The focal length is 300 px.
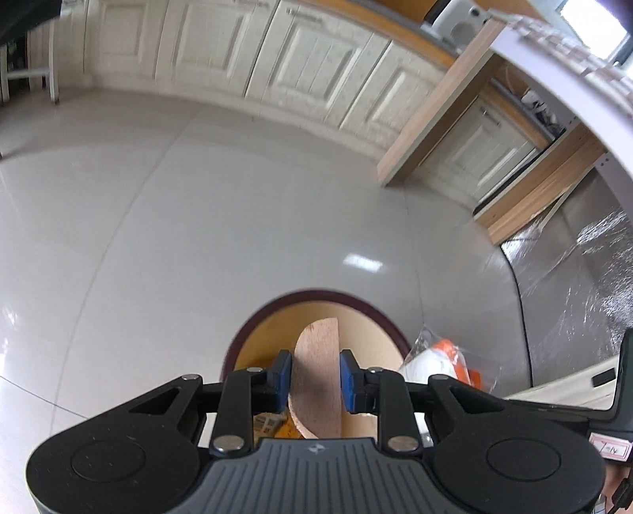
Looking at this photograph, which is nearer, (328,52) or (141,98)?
(328,52)

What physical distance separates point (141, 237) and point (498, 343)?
1091 millimetres

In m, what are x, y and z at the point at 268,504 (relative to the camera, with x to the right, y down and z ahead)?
(-0.009, 0.040, 0.043)

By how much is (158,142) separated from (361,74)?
0.651 m

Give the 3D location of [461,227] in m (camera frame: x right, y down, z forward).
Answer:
(0.590, -0.251, 1.076)

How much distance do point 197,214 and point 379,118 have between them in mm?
691

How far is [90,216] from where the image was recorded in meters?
0.524

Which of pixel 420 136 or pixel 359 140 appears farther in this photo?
pixel 359 140

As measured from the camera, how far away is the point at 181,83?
0.765m

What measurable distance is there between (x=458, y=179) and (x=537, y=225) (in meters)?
0.395

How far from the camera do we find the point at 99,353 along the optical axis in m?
0.428

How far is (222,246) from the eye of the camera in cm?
63.0

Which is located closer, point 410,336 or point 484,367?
point 410,336

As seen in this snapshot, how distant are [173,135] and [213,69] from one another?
0.910 ft

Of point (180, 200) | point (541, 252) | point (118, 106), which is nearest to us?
point (180, 200)

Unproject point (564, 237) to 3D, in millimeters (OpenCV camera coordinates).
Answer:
(951, -198, 818)

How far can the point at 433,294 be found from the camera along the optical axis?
824mm

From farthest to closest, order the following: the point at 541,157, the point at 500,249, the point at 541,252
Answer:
the point at 500,249 > the point at 541,252 > the point at 541,157

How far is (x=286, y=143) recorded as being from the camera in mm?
884

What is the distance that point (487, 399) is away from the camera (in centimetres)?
7.9

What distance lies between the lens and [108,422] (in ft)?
0.194

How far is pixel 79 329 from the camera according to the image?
42.6 cm

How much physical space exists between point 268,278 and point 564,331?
1.019 m
